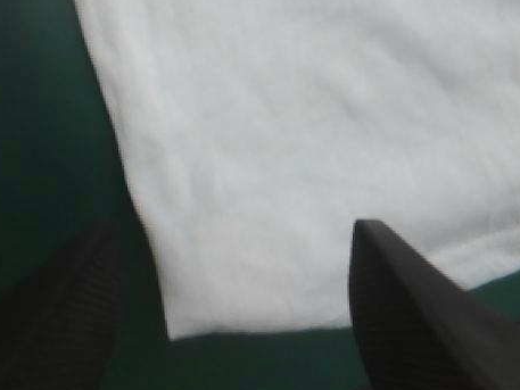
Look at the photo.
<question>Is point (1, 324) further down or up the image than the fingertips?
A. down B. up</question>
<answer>A. down</answer>
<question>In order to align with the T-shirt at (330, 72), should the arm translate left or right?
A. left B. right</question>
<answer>B. right</answer>
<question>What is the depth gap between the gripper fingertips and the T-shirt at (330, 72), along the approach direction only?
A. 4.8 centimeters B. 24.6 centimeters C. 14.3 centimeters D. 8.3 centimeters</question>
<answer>D. 8.3 centimeters</answer>
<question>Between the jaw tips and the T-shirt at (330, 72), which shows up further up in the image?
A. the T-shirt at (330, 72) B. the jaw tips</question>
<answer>A. the T-shirt at (330, 72)</answer>
